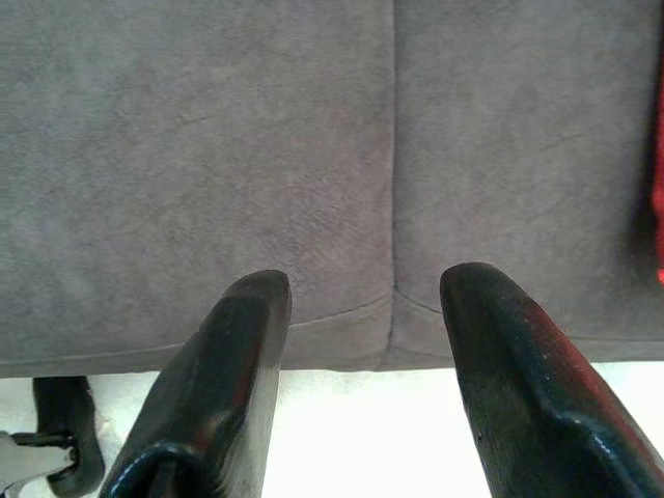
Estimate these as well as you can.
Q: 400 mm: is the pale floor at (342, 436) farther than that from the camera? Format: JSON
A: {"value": true}
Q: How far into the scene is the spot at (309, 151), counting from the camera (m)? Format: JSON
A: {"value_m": 0.242}
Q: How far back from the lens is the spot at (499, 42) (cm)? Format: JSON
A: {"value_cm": 25.5}
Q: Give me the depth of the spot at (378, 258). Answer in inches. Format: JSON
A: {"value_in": 10.3}
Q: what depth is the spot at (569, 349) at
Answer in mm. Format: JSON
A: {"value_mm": 64}
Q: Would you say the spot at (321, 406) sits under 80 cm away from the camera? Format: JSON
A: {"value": true}
